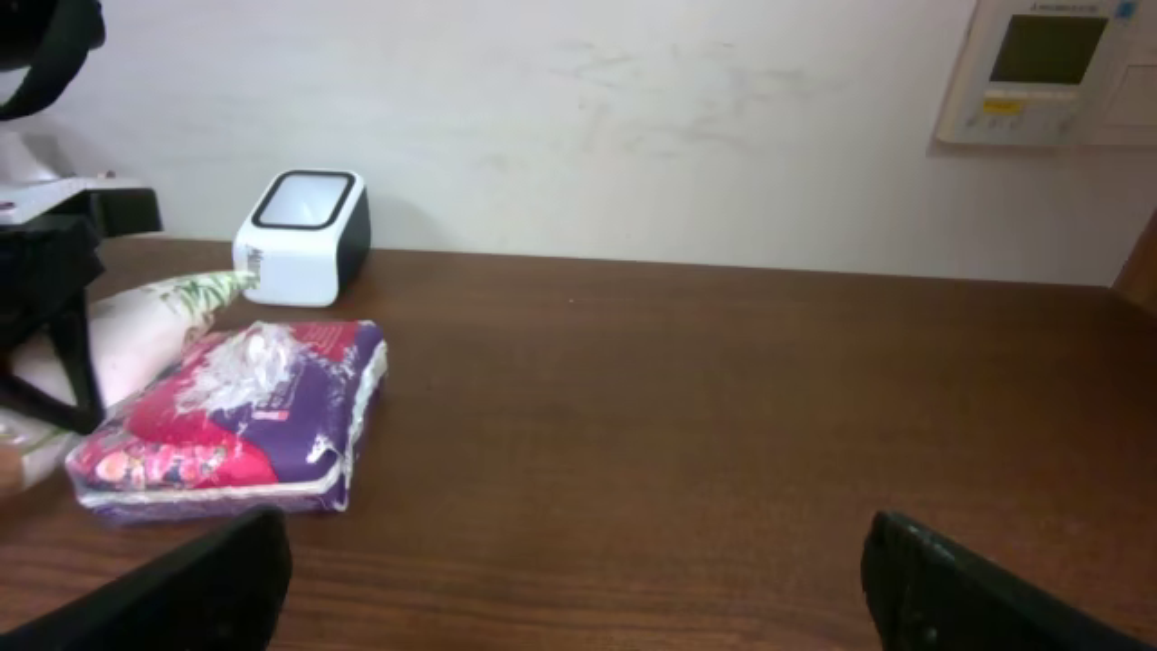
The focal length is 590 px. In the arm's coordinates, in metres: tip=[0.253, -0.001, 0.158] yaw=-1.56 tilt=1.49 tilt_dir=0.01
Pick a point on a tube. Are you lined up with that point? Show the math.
Tube: at (156, 317)
Where the gripper would land if it went straight down: below the image
Gap right in the image ≈ -0.234 m
Gap up in the image ≈ 0.220 m
Image right, in the arm's axes = (cos(yaw), sin(yaw)) = (cos(-1.56), sin(-1.56)) = (0.011, -1.000)
Image up, in the arm's axes = (-sin(yaw), cos(yaw)) = (1.000, 0.011)
Move = gap right × image right + gap up × image up = -0.234 × (0.011, -1.000) + 0.220 × (1.000, 0.011) = (0.217, 0.236) m
Goal = tip + move = (0.253, -0.001) + (0.217, 0.236) = (0.470, 0.235) m
Length of the move = √(0.217² + 0.236²) = 0.321 m
Lined up (within 0.02 m)? 0.321 ≥ 0.02, so no
